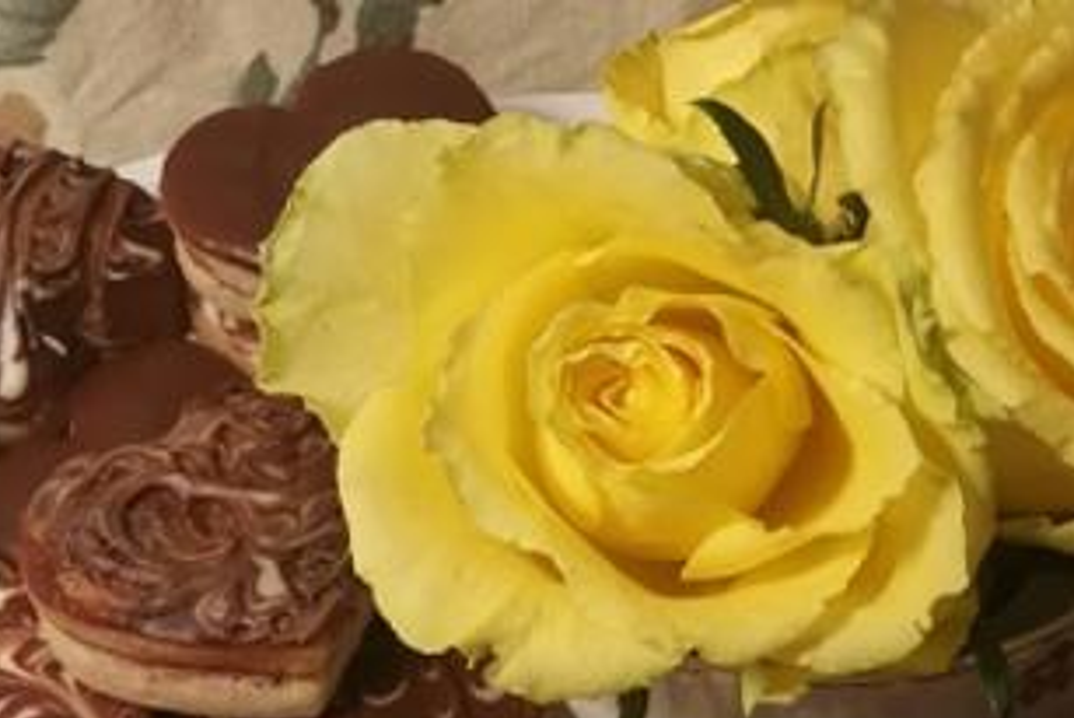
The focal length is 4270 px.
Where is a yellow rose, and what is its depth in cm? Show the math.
Position in the image: (617, 418)
Endpoints: (281, 229), (960, 607)
Size in pixels = √((960 - 281)² + (607 - 229)²) = 777 px
Physical size ≈ 9.1 cm
Distance from the camera = focal length · physical size / size in pixels = 4270 · 9.1 / 777 = 50.0 cm
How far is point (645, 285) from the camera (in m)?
0.503
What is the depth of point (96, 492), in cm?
58.4
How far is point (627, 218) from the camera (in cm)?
49.8
